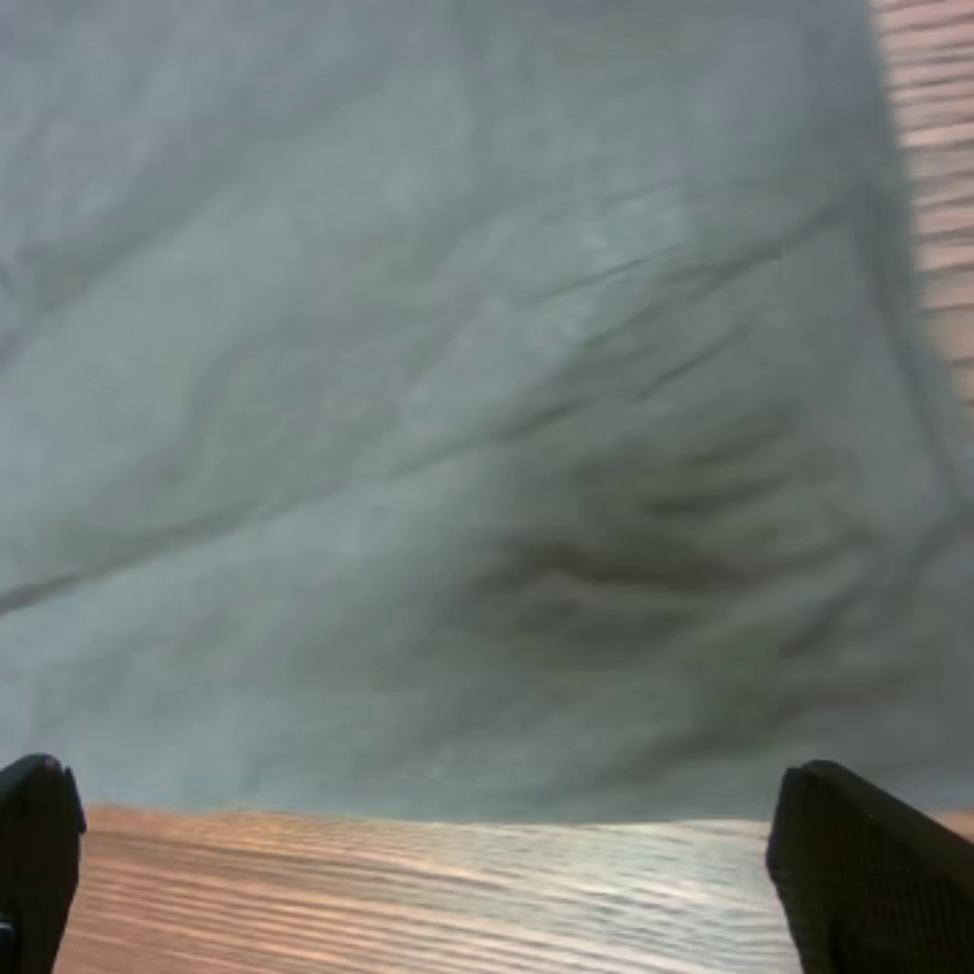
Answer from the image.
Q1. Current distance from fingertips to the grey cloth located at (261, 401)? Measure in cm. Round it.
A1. 16cm

